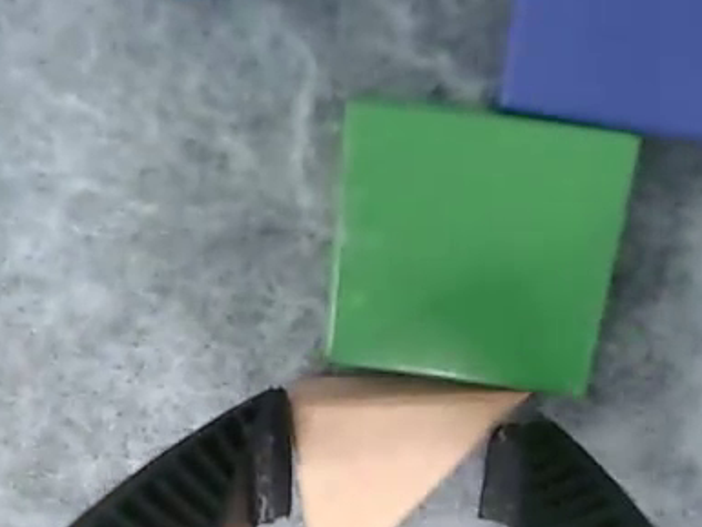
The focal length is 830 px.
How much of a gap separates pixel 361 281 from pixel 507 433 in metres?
0.028

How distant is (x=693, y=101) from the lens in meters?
0.096

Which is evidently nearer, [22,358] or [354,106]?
[354,106]

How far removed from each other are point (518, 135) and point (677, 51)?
0.063 feet

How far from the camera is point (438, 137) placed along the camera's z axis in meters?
0.102

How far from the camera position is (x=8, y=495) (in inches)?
5.68

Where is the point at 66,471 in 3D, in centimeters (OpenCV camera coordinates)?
(-4.9, 3.5, 14.0)

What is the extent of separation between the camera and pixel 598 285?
0.340ft

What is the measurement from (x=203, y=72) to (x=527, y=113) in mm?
44

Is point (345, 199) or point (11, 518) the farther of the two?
point (11, 518)

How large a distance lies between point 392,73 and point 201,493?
0.058 metres

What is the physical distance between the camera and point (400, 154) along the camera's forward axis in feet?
0.340

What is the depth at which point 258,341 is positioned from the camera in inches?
4.90

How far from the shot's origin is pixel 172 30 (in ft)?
0.368

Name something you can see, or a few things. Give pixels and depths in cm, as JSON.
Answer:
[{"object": "small tan triangle", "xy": [374, 475], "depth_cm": 11.5}, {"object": "dark blue triangle", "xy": [666, 6], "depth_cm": 9.4}, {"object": "green square", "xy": [474, 248], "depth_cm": 10.5}]

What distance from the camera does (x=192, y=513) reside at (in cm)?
9.7

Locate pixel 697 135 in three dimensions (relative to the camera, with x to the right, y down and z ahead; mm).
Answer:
(39, -15, 96)
